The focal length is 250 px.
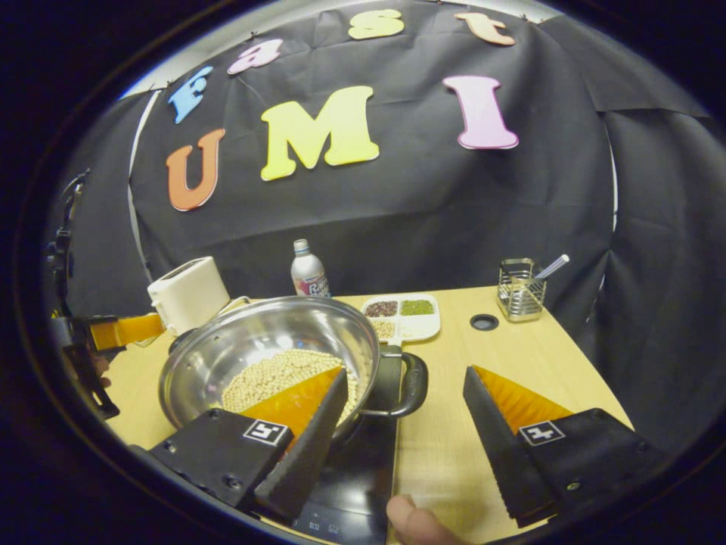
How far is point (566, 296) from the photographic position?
1.898 ft

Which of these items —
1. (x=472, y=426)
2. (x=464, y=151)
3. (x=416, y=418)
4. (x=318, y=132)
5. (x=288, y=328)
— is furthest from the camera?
(x=318, y=132)

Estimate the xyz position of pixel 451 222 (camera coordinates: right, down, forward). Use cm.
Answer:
(23.2, -15.4, 60.3)

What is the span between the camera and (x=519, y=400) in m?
0.083

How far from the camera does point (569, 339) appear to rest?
0.278 metres

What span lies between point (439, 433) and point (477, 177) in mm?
632

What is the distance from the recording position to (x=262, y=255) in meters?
0.733

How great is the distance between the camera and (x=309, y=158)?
62.4 centimetres

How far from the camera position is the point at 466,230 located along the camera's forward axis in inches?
23.73

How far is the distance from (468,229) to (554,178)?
323 millimetres

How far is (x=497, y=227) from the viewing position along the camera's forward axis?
575 millimetres

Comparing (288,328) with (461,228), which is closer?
(288,328)

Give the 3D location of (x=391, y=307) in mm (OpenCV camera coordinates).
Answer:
(58, 83, 499)

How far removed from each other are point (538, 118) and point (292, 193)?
76.8 cm

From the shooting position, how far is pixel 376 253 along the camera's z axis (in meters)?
0.679

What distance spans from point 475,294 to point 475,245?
18.7 centimetres

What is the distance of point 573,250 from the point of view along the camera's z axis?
522mm

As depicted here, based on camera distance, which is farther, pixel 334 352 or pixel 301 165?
pixel 301 165

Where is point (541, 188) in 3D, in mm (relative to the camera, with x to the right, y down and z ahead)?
(476, -271, 497)

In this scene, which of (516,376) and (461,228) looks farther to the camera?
(461,228)

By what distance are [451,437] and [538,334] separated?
0.831 feet

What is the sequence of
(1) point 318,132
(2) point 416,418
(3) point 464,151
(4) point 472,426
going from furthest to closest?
(1) point 318,132, (3) point 464,151, (2) point 416,418, (4) point 472,426

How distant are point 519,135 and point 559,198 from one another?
0.235m
